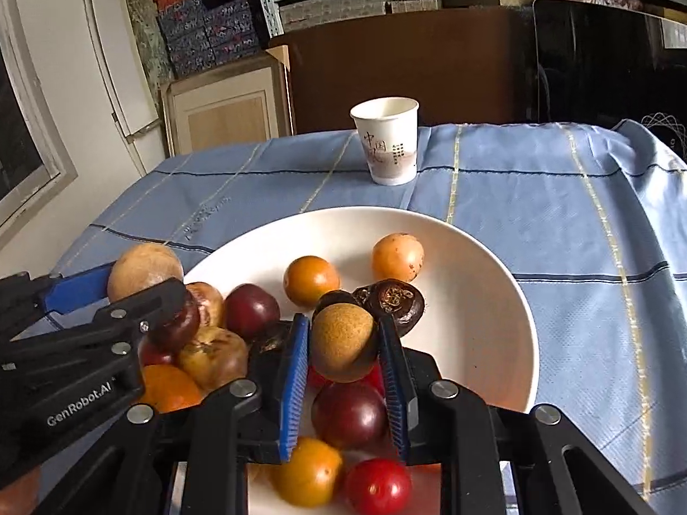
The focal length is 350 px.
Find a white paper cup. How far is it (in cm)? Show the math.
Location: (387, 139)
Edges: (361, 141), (418, 141)
Size in the image = 418 - 361 = 57 px
Actual size ≈ 6.1 cm
Distance = focal length × actual size / size in the image = 350 × 6.1 / 57 = 37.5 cm
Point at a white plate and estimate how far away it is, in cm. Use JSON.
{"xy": [488, 270], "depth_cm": 21.2}
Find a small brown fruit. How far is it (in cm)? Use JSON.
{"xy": [343, 343], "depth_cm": 11.2}
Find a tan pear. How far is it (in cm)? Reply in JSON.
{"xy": [144, 270], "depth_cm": 15.4}
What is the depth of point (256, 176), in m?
0.472
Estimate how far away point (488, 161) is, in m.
0.379
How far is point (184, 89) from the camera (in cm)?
128.7
